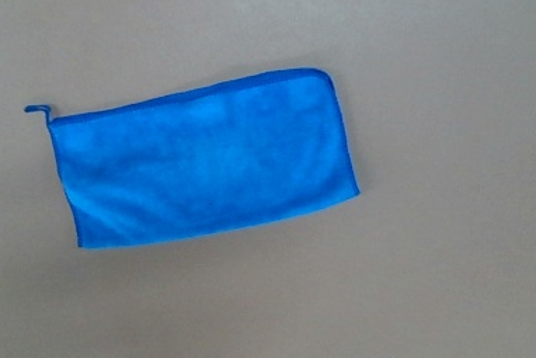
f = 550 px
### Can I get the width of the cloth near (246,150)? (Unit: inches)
Around 6.0 in, I'd say.

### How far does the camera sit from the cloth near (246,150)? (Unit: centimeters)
55.9 cm or so.

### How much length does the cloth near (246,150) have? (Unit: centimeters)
Estimated 29.8 cm.

